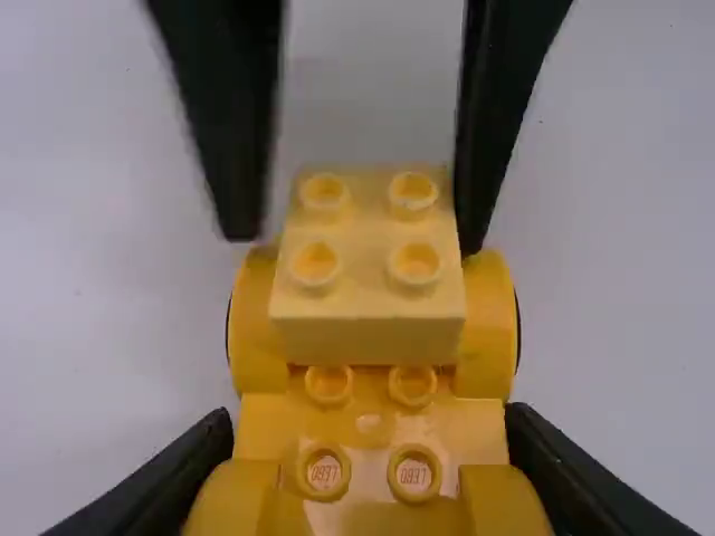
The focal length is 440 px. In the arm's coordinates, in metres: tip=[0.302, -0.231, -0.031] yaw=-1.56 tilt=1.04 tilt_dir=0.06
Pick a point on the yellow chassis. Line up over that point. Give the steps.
Yellow chassis: pixel (369, 430)
Spot straight below the gripper: (369, 430)
Error right in the image: about 0.001 m
Error up in the image: about -0.003 m
Image right, in the arm's axes = (cos(yaw), sin(yaw)) = (cos(-1.56), sin(-1.56)) = (0.011, -1.000)
Image up, in the arm's axes = (-sin(yaw), cos(yaw)) = (1.000, 0.011)
Move = error right * image right + error up * image up = 0.001 * (0.011, -1.000) + (-0.003) * (1.000, 0.011) = (-0.003, -0.001) m
Goal = tip + move = (0.302, -0.231) + (-0.003, -0.001) = (0.299, -0.232) m
Distance to move = sqrt((-0.003)^2 + (-0.001)^2) = 0.003 m
Lined up before the move (within 0.02 m)? 0.003 < 0.02, so yes
